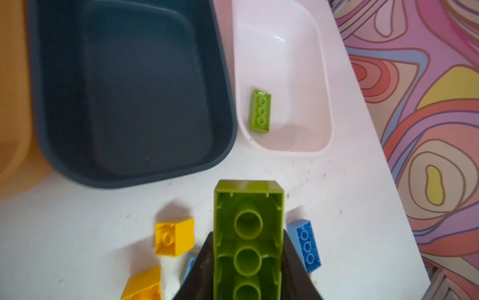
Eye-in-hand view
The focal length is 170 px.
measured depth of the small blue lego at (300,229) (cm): 25.6
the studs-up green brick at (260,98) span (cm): 6.7
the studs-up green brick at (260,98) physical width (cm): 3.4
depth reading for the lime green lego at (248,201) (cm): 7.6
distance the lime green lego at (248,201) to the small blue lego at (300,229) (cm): 22.1
